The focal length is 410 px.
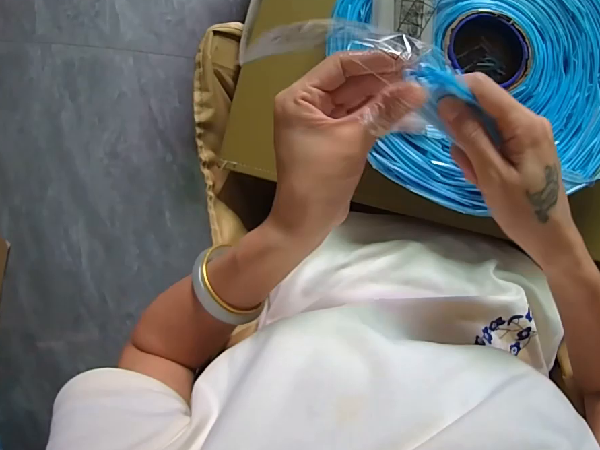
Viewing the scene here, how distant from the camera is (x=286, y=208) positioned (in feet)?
0.77

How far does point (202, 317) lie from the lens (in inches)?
11.66

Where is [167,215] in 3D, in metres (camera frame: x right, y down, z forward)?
(-0.335, -0.019, 1.007)

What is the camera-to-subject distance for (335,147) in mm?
217

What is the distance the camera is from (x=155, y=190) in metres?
1.02

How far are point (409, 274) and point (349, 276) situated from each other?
2.05 inches

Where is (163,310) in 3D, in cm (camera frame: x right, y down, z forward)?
(-10.6, 6.7, 30.5)

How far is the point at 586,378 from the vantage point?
0.28 metres

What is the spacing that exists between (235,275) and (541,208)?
0.19 metres

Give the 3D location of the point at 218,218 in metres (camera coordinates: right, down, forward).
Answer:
(-0.083, -0.006, 0.421)

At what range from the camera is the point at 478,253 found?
35.7cm

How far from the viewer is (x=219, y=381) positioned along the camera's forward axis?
0.25 meters

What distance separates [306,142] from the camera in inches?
8.76

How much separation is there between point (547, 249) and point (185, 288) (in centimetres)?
24.5

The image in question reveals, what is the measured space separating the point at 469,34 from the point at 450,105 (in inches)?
8.07

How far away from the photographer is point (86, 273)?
1067 millimetres

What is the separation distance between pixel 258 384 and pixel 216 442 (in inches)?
1.74
